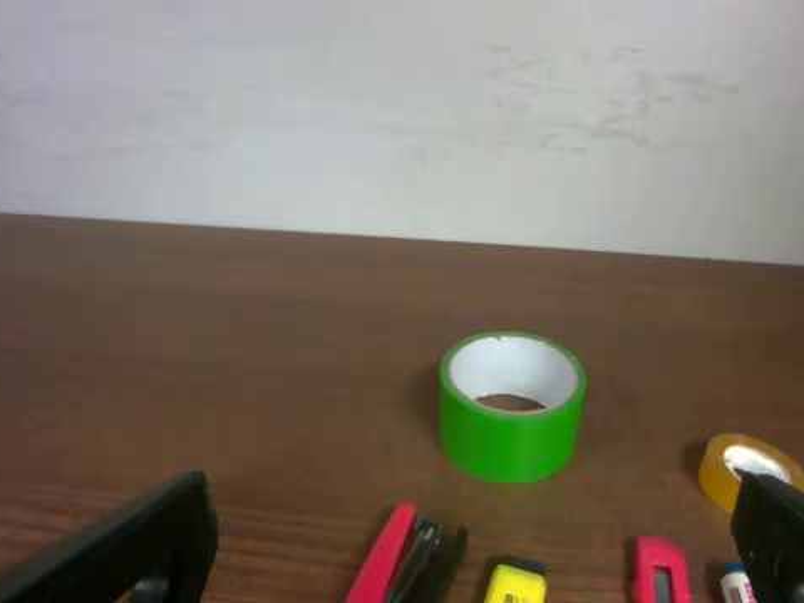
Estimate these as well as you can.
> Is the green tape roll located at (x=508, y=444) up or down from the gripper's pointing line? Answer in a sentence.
In the gripper frame, the vertical direction toward the green tape roll located at (x=508, y=444) is down.
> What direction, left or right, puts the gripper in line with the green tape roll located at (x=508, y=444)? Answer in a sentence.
The green tape roll located at (x=508, y=444) lies to the gripper's right.
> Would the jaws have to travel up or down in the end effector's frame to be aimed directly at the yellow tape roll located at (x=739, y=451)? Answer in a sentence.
To aim directly at the yellow tape roll located at (x=739, y=451), the end effector must shift, in its own frame, down.
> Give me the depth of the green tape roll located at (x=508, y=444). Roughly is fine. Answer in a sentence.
The camera is separated from the green tape roll located at (x=508, y=444) by 0.30m.
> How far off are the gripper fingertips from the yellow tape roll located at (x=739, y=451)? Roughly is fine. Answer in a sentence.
Right now, the yellow tape roll located at (x=739, y=451) is 0.29m from the gripper tips.
